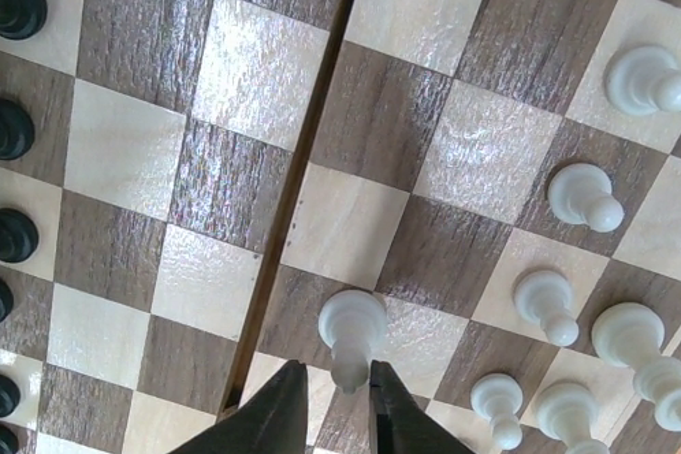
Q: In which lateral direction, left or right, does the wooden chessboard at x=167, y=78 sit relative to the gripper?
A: left
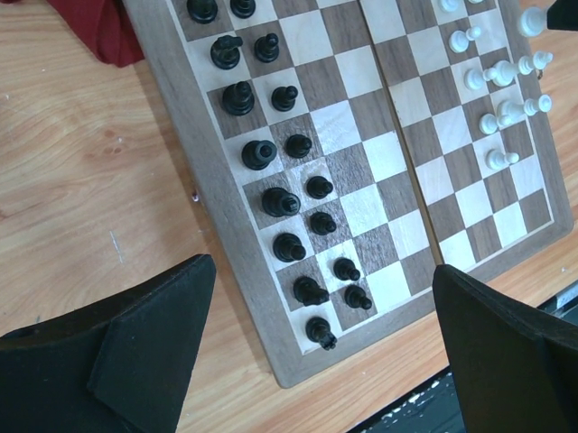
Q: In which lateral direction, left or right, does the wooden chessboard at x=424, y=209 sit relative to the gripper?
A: right
